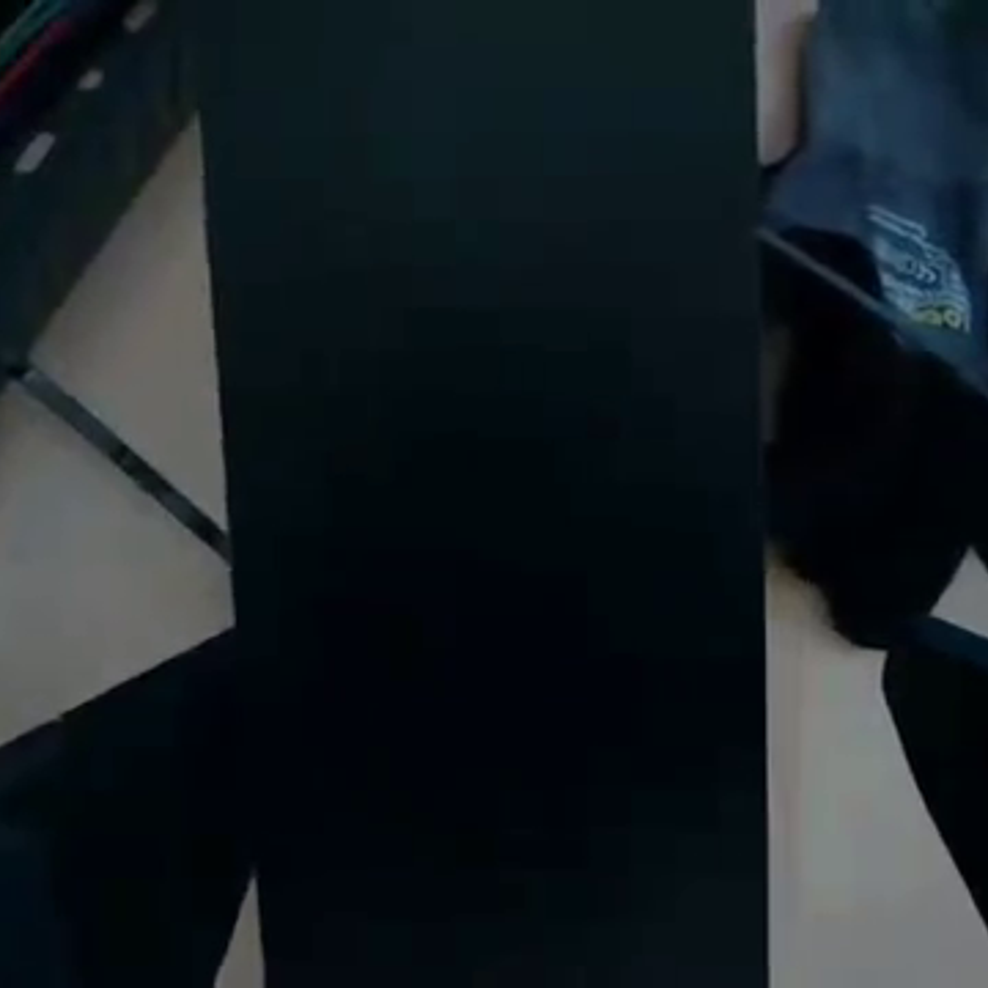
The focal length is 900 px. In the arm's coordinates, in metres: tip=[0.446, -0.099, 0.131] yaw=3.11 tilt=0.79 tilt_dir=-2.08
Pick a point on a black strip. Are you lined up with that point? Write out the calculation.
Black strip: pixel (484, 179)
Going straight down, the gripper lands at: (596, 649)
Gap right in the picture ≈ -0.031 m
Gap up in the picture ≈ 0.035 m
Picture right, in the arm's axes = (cos(yaw), sin(yaw)) = (cos(3.11), sin(3.11)) = (-1.000, 0.032)
Picture up, in the arm's axes = (-sin(yaw), cos(yaw)) = (-0.032, -1.000)
Move = gap right × picture right + gap up × picture up = -0.031 × (-1.000, 0.032) + 0.035 × (-0.032, -1.000) = (0.030, -0.036) m
Target = tip + move = (0.446, -0.099) + (0.030, -0.036) = (0.476, -0.135) m
Length of the move = √(0.030² + (-0.036)²) = 0.047 m
Lined up (within 0.02 m)? 0.047 ≥ 0.02, so no
